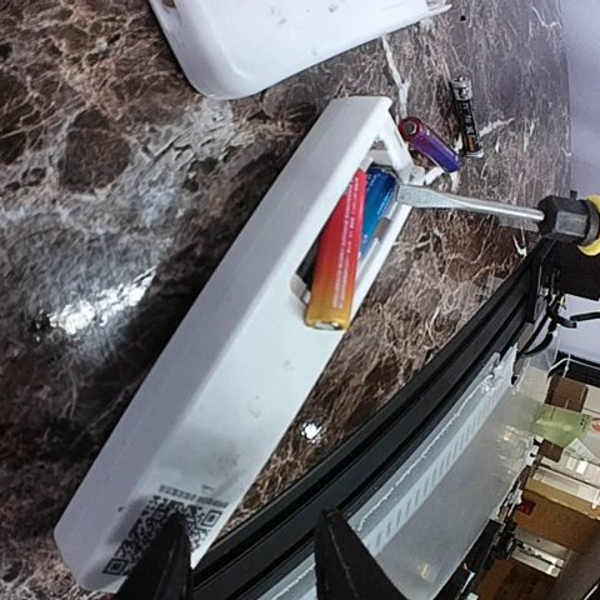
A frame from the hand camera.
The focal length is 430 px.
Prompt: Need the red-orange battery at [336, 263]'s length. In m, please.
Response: about 0.034 meters

